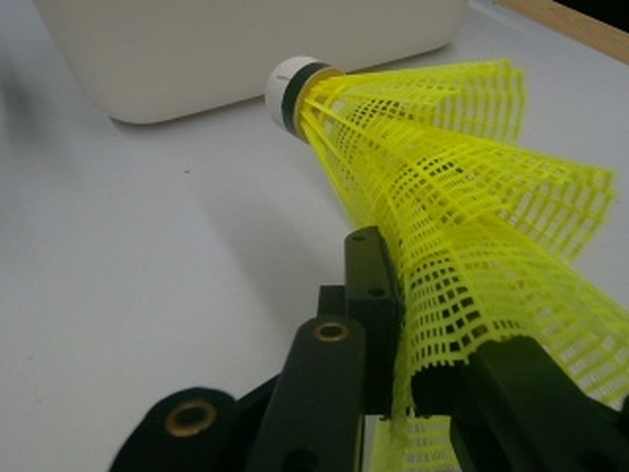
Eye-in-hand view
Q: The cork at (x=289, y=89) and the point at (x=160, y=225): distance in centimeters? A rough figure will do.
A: 10 cm
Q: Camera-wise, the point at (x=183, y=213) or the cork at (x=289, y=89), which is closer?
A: the cork at (x=289, y=89)
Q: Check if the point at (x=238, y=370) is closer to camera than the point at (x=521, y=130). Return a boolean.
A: true
